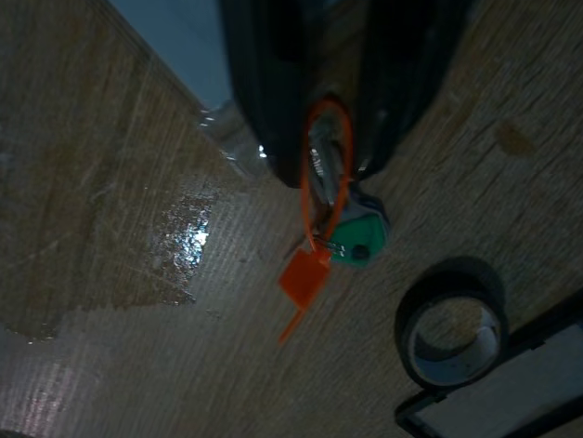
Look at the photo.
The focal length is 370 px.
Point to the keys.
column 346, row 233
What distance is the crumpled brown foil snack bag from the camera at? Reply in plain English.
I can't spot any crumpled brown foil snack bag.
